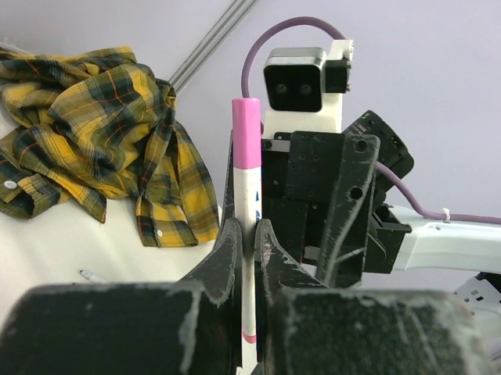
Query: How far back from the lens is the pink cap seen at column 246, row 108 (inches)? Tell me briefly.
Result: Estimated at 5.1 inches.
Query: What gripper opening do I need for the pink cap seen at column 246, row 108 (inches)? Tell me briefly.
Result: Around 0.5 inches across.
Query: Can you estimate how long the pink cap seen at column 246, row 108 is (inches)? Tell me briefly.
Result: Around 1.2 inches, longest side.
